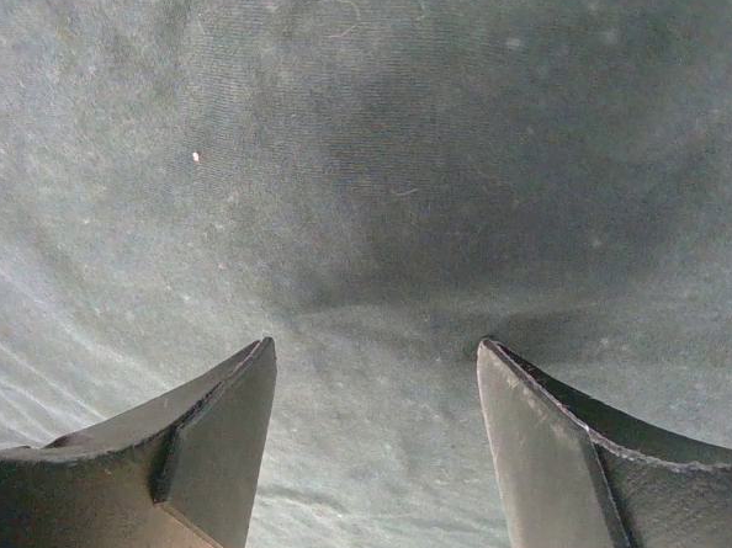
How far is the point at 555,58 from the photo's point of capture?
0.092m

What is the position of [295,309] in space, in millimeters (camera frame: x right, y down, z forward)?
(-23, 12, 160)

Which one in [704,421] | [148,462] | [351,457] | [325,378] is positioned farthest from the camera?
[351,457]

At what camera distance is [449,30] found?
0.095m

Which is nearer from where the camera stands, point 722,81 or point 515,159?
point 722,81

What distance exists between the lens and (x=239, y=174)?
13.1 cm

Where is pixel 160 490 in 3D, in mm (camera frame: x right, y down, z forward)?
(-31, 32, 72)

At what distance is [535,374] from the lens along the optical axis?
4.26 inches

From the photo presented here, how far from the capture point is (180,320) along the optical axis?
18.3 centimetres

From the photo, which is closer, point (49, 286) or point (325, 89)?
point (325, 89)

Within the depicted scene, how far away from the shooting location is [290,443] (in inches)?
8.73

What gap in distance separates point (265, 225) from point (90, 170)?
56 millimetres

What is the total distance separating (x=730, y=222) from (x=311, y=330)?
0.120 meters

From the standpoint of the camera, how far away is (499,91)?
0.099 meters

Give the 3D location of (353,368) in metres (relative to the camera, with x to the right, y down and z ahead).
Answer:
(-0.005, 0.034, 0.172)

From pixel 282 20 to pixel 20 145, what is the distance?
0.324 ft

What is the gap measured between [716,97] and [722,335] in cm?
6.3

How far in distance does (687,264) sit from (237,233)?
119 millimetres

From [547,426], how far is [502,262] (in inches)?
1.95

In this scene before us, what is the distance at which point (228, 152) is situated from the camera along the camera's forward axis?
0.128 meters

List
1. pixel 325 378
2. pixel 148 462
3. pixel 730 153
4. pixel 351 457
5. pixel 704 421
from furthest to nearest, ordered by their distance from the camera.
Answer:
1. pixel 351 457
2. pixel 325 378
3. pixel 704 421
4. pixel 730 153
5. pixel 148 462

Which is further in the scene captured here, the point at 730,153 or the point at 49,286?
the point at 49,286

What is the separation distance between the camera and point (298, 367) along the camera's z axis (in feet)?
0.594
